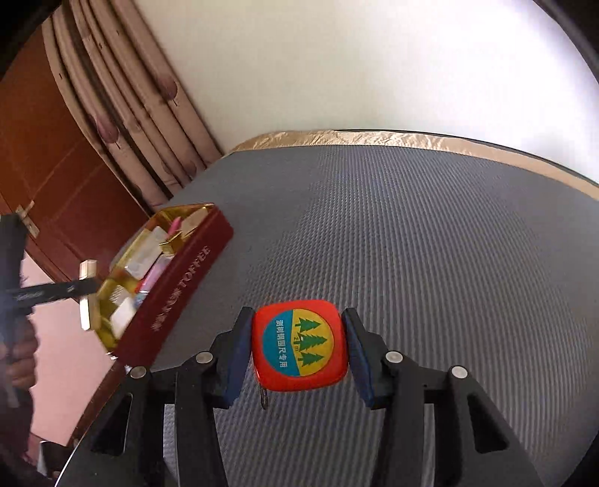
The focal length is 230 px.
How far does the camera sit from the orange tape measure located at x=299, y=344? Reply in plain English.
The z-distance from the camera to the orange tape measure located at x=299, y=344 is 9.7 cm.
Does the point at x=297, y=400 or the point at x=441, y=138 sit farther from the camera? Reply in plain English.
Ranking the point at x=297, y=400 and the point at x=441, y=138 by depth, the farther comes out as the point at x=441, y=138.
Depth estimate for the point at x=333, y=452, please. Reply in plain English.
The distance between the lens and the point at x=333, y=452 is 11.6 cm.
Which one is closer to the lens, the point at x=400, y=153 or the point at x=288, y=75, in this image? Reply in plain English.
The nearer to the camera, of the point at x=400, y=153 and the point at x=288, y=75, is the point at x=400, y=153.
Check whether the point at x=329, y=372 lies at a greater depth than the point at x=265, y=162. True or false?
False.
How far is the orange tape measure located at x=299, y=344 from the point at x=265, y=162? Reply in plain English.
A straight line from the orange tape measure located at x=299, y=344 to the point at x=265, y=162 would be 44.7 cm long.
